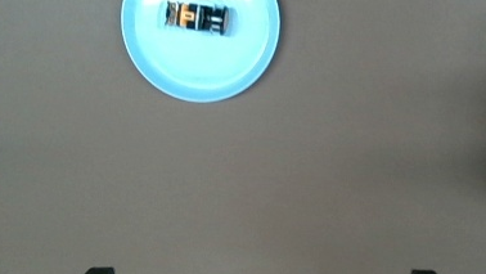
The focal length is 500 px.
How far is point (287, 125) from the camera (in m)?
0.61
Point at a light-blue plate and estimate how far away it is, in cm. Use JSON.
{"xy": [201, 67], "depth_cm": 59.3}
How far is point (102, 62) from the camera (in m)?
0.60
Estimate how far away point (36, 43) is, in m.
0.60
